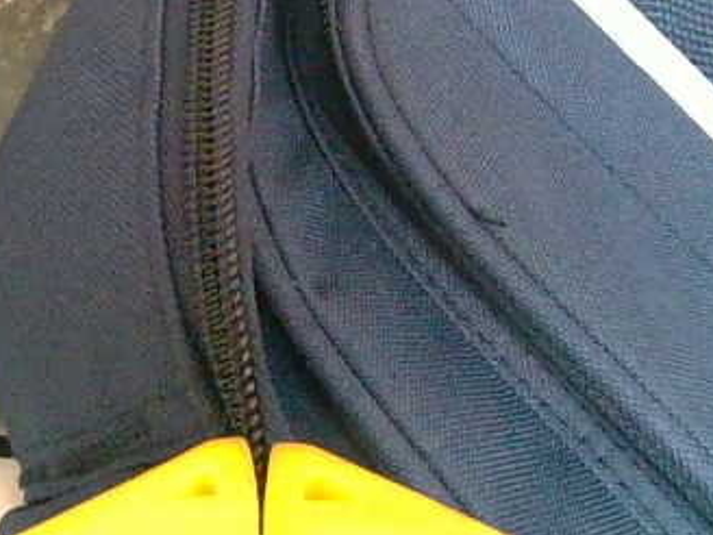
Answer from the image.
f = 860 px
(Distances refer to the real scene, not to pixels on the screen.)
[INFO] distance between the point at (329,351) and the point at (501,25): 65 millimetres
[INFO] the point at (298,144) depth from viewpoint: 146 millimetres
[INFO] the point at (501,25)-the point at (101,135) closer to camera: the point at (101,135)
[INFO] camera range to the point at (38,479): 134 millimetres
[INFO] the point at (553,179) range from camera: 152 millimetres
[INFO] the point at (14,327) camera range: 134 millimetres
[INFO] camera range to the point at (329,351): 142 millimetres
